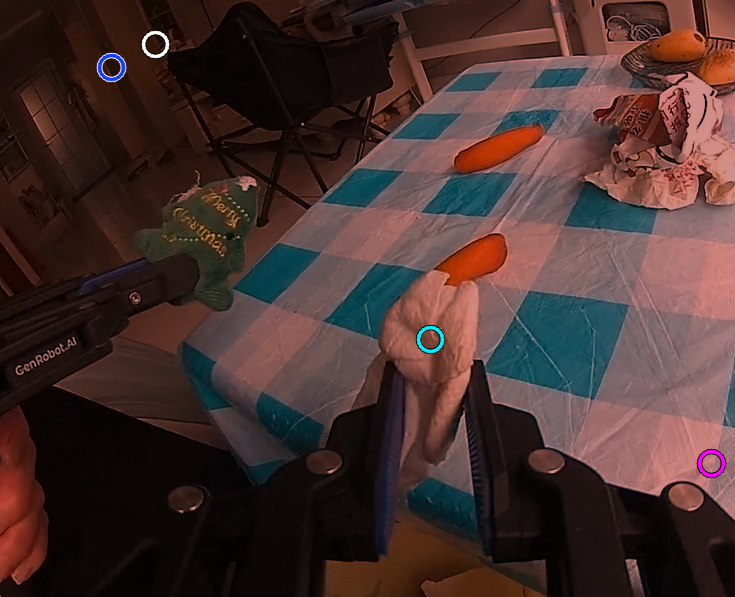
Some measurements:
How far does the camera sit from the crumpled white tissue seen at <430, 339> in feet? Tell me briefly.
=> Looks like 0.4 feet.
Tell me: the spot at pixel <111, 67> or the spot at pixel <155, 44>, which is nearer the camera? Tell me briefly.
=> The spot at pixel <155, 44>, it seems.
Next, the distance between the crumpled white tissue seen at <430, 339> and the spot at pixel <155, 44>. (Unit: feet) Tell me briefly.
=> Close to 11.9 feet.
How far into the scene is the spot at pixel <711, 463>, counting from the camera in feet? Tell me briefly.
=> Approximately 0.4 feet.
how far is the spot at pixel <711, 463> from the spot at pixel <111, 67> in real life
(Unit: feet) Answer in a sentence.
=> The distance is about 16.1 feet.
